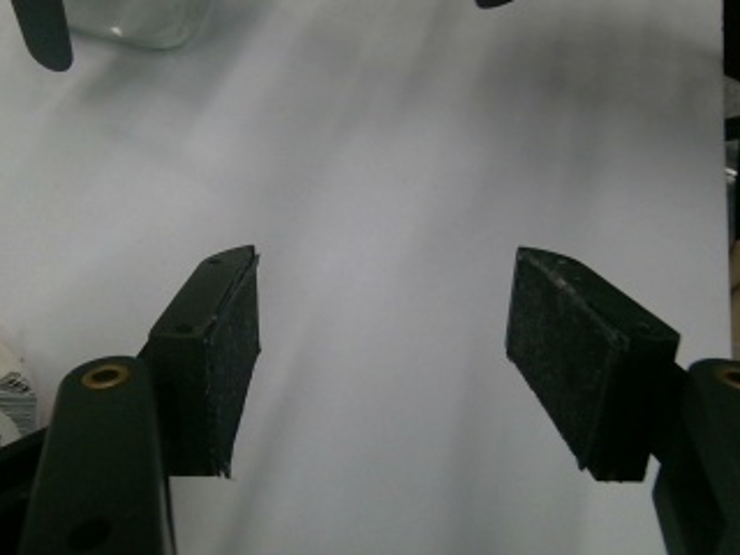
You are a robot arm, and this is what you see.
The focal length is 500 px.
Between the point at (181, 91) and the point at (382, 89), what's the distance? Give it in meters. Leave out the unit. 0.089
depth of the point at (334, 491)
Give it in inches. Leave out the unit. 6.1
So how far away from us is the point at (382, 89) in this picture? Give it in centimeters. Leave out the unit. 23.1
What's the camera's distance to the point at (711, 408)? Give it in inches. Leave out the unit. 2.6
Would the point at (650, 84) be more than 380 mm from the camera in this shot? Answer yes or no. no
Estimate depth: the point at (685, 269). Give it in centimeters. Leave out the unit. 23.1
